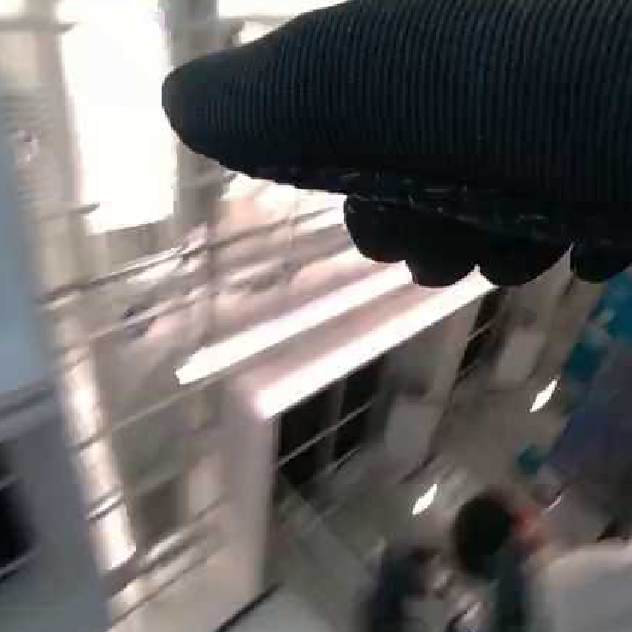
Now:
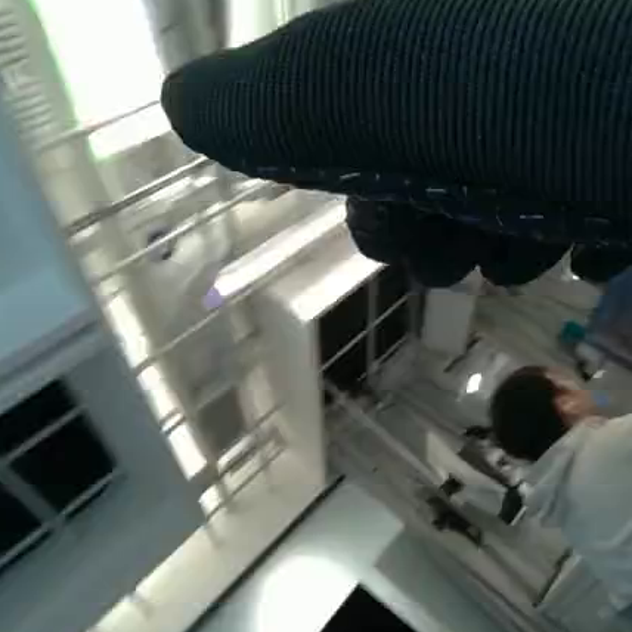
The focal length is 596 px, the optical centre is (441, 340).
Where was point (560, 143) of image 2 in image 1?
on the gripper
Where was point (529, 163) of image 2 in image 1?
on the gripper
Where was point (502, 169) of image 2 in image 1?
on the gripper
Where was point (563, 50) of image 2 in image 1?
on the gripper
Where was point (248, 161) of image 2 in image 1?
on the gripper
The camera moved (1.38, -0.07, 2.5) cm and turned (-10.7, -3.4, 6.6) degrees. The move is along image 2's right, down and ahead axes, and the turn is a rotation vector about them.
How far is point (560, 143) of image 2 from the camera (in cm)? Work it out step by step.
Match in image 1: it moves with the camera, so can't triangulate
Depth: about 6.2 cm
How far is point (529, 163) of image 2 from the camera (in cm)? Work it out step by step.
Match in image 1: it moves with the camera, so can't triangulate
Depth: about 6.5 cm
